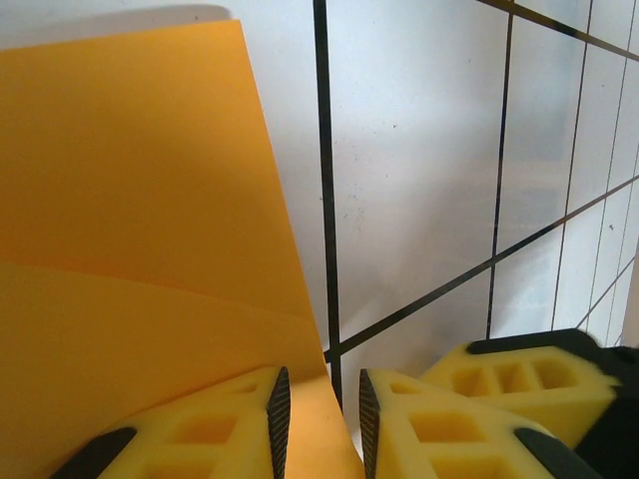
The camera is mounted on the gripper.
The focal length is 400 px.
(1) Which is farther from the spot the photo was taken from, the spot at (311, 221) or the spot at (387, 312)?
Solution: The spot at (387, 312)
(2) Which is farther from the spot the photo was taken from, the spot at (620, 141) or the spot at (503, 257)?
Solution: The spot at (620, 141)
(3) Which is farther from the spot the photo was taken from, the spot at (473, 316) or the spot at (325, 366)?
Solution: The spot at (473, 316)
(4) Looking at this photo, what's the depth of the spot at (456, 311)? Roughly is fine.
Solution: Roughly 0.16 meters
